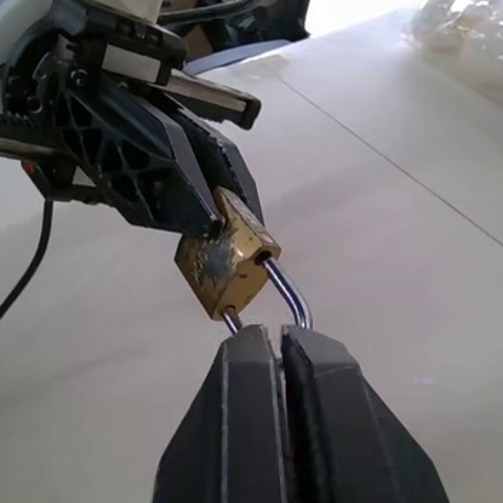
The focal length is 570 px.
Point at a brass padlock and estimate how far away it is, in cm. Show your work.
Position in the image: (225, 272)
Edges: (188, 283), (260, 224)
Size in pixels = sqrt((260 - 188)^2 + (283 - 224)^2) = 93 px
True size ≈ 2.2 cm
Distance from the camera = focal length * true size / size in pixels = 570 * 2.2 / 93 = 13.5 cm
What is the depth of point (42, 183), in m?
0.176
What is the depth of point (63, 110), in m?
0.159
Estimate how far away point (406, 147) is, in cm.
43.2
